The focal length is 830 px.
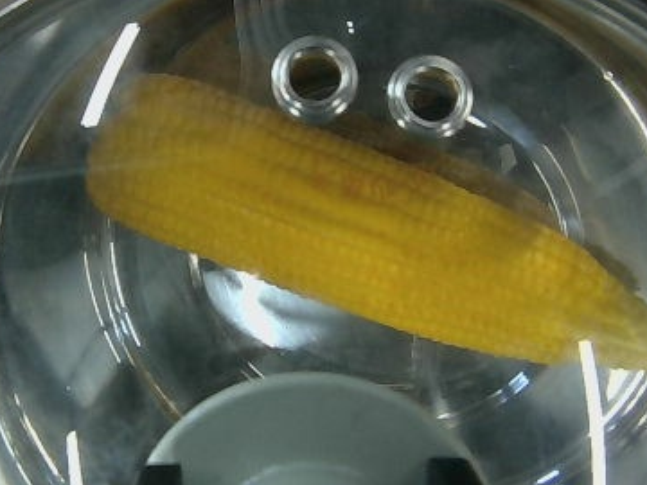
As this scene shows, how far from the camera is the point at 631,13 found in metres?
0.174

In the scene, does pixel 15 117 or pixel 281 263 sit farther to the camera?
pixel 281 263

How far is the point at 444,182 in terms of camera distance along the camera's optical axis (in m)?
0.234

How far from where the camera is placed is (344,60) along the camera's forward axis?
0.238 metres

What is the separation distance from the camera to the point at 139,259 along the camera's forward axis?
0.271m

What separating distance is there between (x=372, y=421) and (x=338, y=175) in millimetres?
91

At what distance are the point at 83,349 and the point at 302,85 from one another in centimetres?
10.9

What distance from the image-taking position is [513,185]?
24.6 cm

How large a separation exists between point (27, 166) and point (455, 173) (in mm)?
120

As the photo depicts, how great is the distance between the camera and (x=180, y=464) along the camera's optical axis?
0.153 meters

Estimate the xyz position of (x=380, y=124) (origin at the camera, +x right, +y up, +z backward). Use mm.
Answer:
(16, 34, -244)

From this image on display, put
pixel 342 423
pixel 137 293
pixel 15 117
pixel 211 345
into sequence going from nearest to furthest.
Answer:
pixel 342 423 < pixel 15 117 < pixel 137 293 < pixel 211 345

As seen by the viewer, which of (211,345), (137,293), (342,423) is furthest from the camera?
(211,345)

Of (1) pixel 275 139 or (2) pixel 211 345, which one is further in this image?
(2) pixel 211 345

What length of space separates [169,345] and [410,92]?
0.401 feet

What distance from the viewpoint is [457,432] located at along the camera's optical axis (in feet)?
0.979

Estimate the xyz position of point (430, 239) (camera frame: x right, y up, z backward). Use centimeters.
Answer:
(2.9, 0.1, -23.2)

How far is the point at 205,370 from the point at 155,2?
14.7cm

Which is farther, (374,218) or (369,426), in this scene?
(374,218)

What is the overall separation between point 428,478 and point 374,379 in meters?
0.149

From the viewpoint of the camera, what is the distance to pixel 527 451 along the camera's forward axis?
0.293m

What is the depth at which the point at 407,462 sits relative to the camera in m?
0.155

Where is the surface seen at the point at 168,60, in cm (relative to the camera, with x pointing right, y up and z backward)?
(-4.3, 5.1, -22.6)
